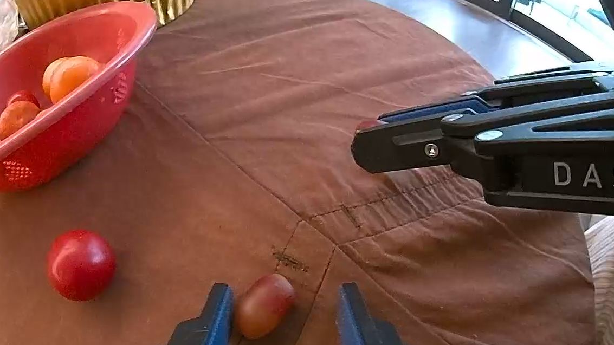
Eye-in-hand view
If a wiper moved rightward across the whole photo, which would it pass later, the round red tomato at (82, 263) or the small brownish-red tomato at (268, 300)?
(1) the small brownish-red tomato
(2) the round red tomato
1
Which border of the frame, left or right, lies nearest the red bowl at (64, 121)?
(1) right
(2) left
2
Pulling a string tight with the round red tomato at (82, 263) as the anchor and the small brownish-red tomato at (268, 300) as the far end, which way does it stretch in the image, left or right?
(1) right
(2) left
1
